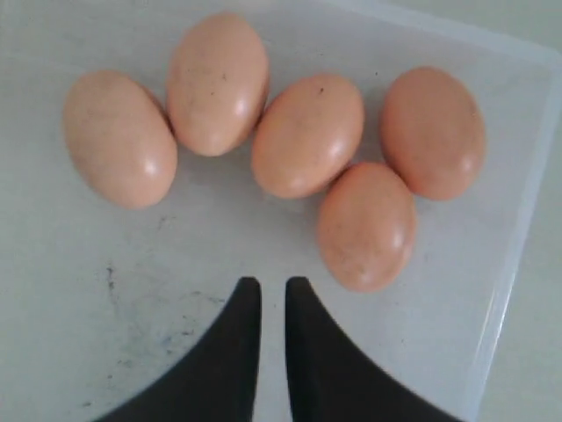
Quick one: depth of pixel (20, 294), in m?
0.214 metres
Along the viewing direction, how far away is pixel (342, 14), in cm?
21.9 centimetres
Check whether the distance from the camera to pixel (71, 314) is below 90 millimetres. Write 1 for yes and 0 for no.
0
